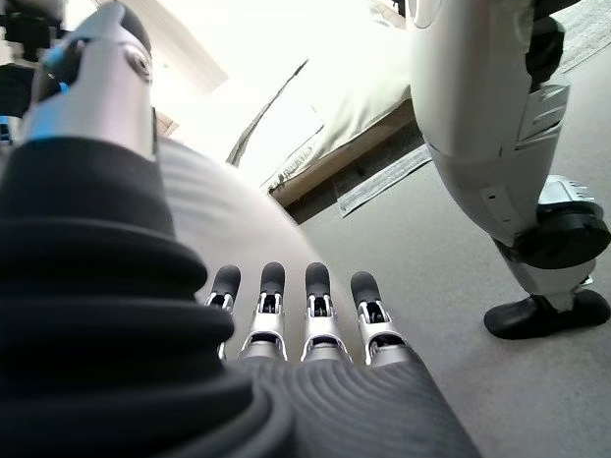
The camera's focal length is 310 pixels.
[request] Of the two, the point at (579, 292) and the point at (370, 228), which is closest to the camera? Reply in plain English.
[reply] The point at (579, 292), I think.
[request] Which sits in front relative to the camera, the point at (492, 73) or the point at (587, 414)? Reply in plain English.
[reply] It's the point at (492, 73).
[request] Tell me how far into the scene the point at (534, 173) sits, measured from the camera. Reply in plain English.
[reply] Estimated at 27.5 cm.
